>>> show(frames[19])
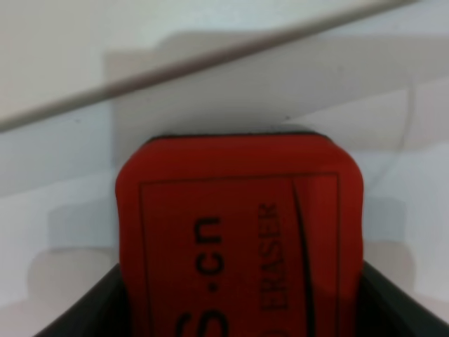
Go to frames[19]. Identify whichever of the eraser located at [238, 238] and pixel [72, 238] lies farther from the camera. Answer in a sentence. Of the eraser located at [238, 238] and pixel [72, 238], the camera is farther from pixel [72, 238].
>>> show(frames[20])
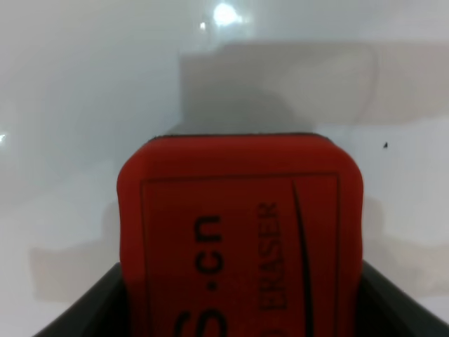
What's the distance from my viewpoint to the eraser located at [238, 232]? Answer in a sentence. The camera is separated from the eraser located at [238, 232] by 9.3 cm.
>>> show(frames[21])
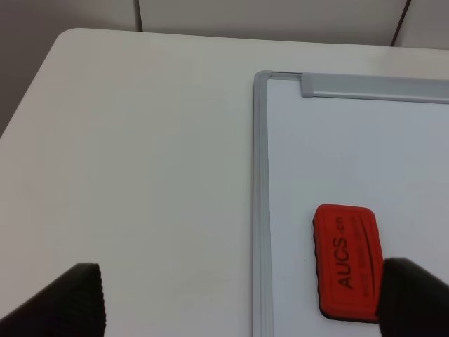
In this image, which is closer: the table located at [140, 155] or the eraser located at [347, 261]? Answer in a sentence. Of the table located at [140, 155] and the eraser located at [347, 261], the camera is closer to the eraser.
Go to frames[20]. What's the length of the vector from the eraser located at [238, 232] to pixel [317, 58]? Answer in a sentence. Measured point to point, the eraser located at [238, 232] and pixel [317, 58] are 7.4 cm apart.
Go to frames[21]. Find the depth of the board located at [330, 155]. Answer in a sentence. Looking through the camera, the board located at [330, 155] is about 49.6 cm away.
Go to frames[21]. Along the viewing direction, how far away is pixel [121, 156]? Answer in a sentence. The camera is separated from pixel [121, 156] by 48.7 cm.
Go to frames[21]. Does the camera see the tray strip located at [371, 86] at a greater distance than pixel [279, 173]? yes
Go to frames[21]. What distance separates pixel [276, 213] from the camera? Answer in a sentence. The camera is separated from pixel [276, 213] by 44.3 cm.
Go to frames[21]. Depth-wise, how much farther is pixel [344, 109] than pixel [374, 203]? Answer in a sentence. Along the optical axis, pixel [344, 109] lies beyond pixel [374, 203] by 9.4 cm.
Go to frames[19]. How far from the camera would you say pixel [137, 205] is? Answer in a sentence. Pixel [137, 205] sits 8.9 cm from the camera.
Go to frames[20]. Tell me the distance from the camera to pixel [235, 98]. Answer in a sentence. The estimated depth of pixel [235, 98] from the camera is 14.5 cm.
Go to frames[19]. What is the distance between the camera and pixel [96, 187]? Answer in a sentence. The distance from the camera to pixel [96, 187] is 10.9 cm.
